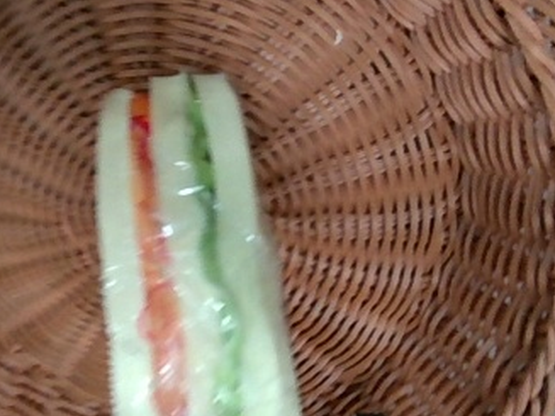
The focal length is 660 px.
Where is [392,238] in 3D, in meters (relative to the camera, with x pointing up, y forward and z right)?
(-0.012, 0.254, 0.043)

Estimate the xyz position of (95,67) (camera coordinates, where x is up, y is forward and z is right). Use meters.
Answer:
(0.052, 0.237, -0.067)

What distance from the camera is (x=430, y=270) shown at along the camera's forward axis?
262 millimetres

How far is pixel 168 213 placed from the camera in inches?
7.71

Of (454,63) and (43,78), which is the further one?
(43,78)

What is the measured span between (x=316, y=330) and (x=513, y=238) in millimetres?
86

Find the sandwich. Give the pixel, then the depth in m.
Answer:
(194, 354), 0.183 m

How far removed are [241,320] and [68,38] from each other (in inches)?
4.82

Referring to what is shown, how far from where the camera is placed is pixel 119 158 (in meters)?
0.207

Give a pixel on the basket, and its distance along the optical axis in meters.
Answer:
(430, 133), 0.238 meters

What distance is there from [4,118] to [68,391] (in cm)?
12.9

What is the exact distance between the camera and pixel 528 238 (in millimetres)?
221

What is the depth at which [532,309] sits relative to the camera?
0.225 m

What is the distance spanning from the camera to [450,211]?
0.248 m

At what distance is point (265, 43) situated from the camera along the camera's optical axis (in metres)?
0.230

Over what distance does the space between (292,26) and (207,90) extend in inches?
1.55

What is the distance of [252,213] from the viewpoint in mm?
203

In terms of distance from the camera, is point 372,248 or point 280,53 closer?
point 280,53

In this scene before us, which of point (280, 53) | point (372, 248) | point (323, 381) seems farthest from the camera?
point (323, 381)
